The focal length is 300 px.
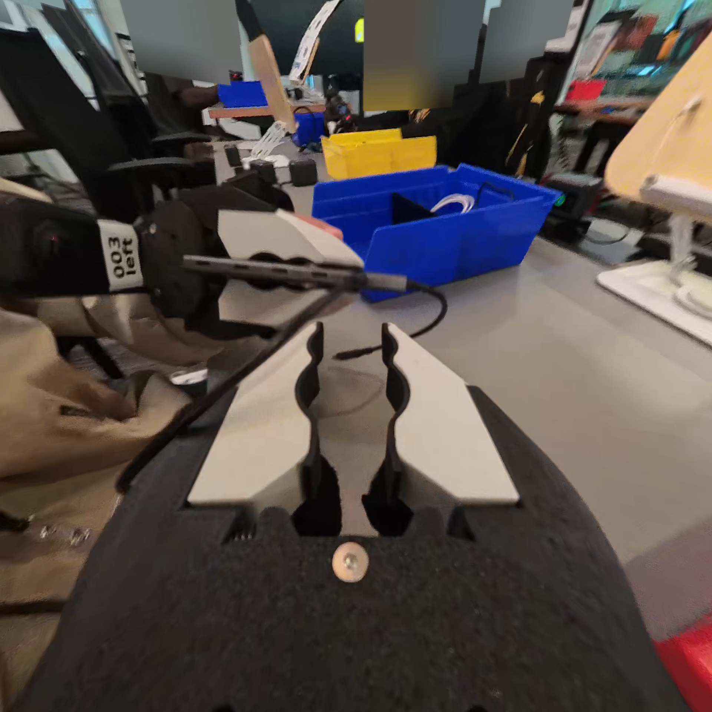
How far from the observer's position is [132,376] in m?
0.35

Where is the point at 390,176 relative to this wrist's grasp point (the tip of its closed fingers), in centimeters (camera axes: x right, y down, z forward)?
(5.8, -28.4, 34.6)

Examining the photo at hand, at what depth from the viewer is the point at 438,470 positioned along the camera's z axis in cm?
6.8

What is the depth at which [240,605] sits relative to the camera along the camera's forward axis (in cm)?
4.5

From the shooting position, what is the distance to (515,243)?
433mm

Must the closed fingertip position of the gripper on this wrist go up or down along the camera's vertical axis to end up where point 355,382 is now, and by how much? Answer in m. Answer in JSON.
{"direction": "down", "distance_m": 0.042}

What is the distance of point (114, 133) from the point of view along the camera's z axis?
45.47 inches

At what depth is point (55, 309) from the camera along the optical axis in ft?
0.95

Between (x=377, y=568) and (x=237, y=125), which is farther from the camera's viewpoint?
(x=237, y=125)

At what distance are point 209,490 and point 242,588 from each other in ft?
0.08

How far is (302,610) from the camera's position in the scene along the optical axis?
4.4cm

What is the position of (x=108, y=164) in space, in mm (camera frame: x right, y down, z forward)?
(-838, -648, 1010)

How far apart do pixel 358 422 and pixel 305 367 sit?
6.89 inches

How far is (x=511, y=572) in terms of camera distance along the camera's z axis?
0.05 metres

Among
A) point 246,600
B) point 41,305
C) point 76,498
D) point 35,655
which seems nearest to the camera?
point 246,600

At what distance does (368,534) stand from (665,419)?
27.6 cm

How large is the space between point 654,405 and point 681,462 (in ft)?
0.19

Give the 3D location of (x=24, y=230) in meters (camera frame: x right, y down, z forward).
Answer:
(-0.142, -0.054, 0.128)

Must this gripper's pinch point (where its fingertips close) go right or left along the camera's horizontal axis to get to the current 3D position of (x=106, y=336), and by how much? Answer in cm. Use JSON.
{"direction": "left", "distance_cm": 26.6}

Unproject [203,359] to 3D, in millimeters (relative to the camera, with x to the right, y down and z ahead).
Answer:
(-164, 4, 321)

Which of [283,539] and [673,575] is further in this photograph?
[673,575]

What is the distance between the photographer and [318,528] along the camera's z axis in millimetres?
203

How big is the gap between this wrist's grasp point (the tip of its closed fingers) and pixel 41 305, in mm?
324

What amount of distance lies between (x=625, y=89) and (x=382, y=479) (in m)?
7.48

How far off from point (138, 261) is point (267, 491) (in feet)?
0.68

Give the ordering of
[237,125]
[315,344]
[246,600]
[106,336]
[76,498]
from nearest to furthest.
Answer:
1. [246,600]
2. [315,344]
3. [76,498]
4. [106,336]
5. [237,125]

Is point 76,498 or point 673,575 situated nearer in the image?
point 673,575
